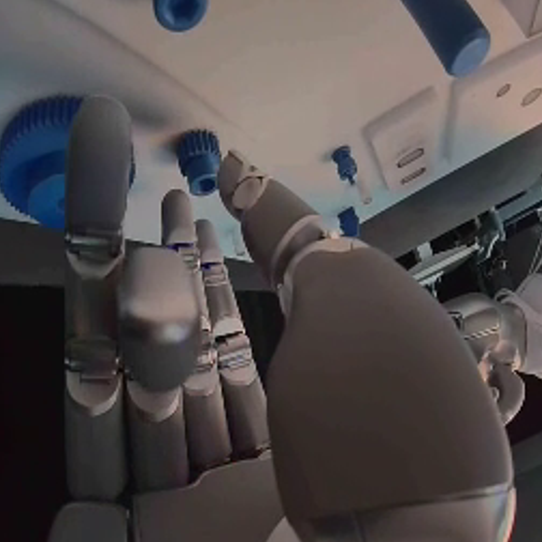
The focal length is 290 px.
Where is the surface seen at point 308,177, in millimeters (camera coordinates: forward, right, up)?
(209, 28, 55)

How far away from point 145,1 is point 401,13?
97mm

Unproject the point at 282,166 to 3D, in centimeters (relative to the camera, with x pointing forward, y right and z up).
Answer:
(18.6, 0.8, 5.5)

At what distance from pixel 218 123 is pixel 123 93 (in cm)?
4.8

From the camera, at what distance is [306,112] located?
0.146 m

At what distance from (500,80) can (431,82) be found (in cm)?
6.0

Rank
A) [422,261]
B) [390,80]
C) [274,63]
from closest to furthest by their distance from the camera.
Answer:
[274,63], [390,80], [422,261]

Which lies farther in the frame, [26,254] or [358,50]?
[26,254]

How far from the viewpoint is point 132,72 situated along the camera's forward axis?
92 millimetres

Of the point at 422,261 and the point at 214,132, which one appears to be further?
the point at 422,261

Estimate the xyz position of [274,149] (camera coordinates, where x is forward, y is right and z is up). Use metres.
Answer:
(0.166, 0.002, 0.057)

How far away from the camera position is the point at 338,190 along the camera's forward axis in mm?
247

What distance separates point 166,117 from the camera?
11.9 centimetres

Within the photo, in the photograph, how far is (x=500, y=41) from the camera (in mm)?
119

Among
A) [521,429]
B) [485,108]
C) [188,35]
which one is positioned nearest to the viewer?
[188,35]

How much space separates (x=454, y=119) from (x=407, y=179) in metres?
0.075

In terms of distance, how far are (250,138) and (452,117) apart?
0.495 ft

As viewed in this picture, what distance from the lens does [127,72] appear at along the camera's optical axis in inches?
3.60

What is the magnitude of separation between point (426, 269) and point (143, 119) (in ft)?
5.476

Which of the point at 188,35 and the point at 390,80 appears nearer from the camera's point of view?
the point at 188,35

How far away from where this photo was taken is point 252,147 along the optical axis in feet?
0.524

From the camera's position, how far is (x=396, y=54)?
120 millimetres

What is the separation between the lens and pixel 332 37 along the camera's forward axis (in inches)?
3.96
